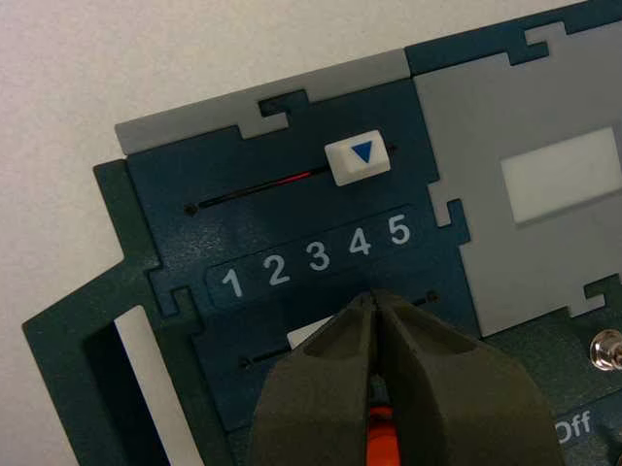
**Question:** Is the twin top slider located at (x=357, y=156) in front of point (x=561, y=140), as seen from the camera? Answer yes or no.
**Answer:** Yes.

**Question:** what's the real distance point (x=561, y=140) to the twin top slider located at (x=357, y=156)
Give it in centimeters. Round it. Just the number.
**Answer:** 8

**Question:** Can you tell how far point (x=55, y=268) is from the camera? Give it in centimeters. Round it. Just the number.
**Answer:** 22

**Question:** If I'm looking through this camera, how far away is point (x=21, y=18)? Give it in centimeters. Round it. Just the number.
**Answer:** 21

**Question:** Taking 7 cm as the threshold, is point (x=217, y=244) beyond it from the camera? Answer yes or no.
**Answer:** Yes.

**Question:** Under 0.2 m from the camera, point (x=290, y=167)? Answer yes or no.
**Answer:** Yes.

